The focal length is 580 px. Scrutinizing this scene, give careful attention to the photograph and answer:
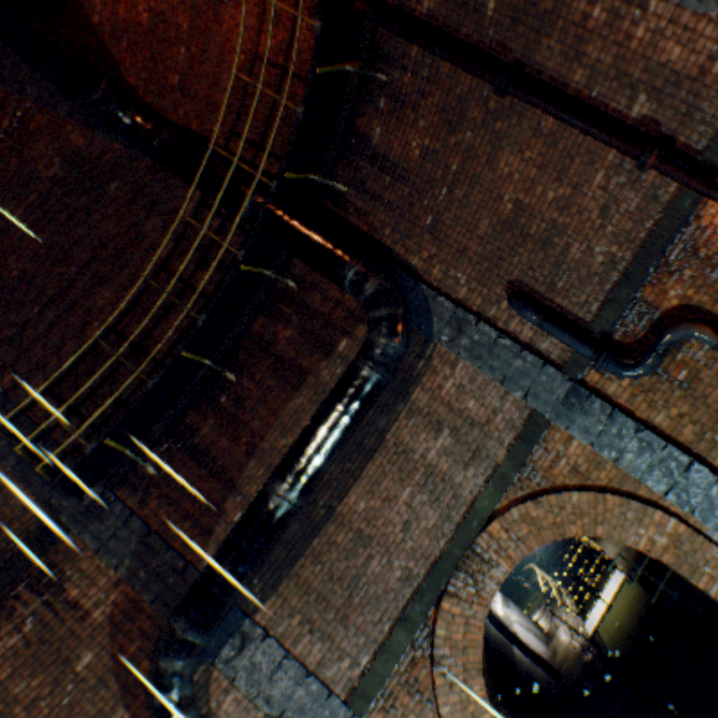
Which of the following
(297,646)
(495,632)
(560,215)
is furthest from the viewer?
(495,632)

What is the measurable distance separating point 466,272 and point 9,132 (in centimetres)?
800

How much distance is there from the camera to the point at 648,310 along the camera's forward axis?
7.37m

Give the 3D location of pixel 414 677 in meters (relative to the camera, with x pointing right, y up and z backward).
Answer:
(0.85, -4.37, -8.63)

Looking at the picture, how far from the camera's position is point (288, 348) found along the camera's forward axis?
9.96m

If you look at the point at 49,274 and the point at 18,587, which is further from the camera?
the point at 49,274

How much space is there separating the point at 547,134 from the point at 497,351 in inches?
125

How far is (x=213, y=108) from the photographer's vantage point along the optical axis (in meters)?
9.64

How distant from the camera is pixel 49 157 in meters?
10.2

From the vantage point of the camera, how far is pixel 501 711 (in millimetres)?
8818

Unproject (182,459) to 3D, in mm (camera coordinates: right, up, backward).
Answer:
(-2761, -1544, -10001)

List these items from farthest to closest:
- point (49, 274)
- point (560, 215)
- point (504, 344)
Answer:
point (49, 274) → point (504, 344) → point (560, 215)

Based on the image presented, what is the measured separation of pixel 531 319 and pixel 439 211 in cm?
218

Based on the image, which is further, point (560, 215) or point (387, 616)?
point (387, 616)

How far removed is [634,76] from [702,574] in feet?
22.0

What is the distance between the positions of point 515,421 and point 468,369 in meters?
1.05

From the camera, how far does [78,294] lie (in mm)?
10609

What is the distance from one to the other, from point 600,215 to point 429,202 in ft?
8.42

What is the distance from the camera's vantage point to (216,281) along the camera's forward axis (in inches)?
408

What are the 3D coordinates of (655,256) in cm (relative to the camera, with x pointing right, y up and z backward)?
(385, 132, -693)

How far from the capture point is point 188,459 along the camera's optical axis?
1000 centimetres

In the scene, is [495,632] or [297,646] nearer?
[297,646]

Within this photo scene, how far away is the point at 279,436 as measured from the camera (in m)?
9.82
